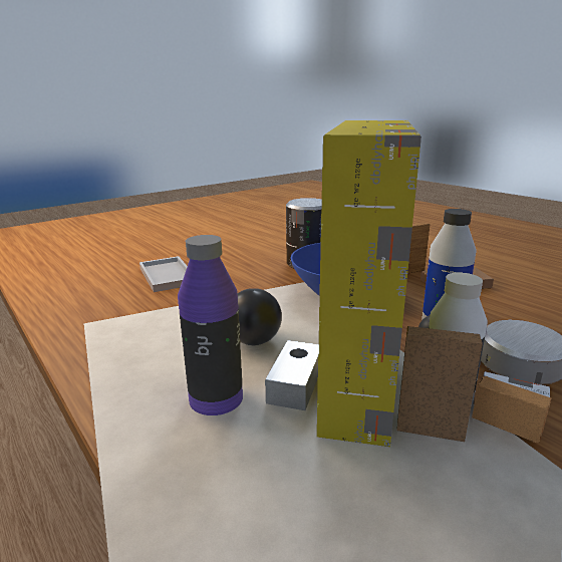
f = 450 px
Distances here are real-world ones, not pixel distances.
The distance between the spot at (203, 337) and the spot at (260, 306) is 12 centimetres.
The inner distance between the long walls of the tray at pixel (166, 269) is 6 centimetres.
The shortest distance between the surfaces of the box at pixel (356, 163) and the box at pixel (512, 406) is 7 centimetres.
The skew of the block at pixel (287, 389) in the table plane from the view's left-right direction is 73 deg.
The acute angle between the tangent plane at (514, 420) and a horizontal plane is 90 deg.
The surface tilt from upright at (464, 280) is 88 deg.
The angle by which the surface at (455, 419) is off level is 90 deg.
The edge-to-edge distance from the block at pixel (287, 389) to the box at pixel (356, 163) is 1 centimetre.
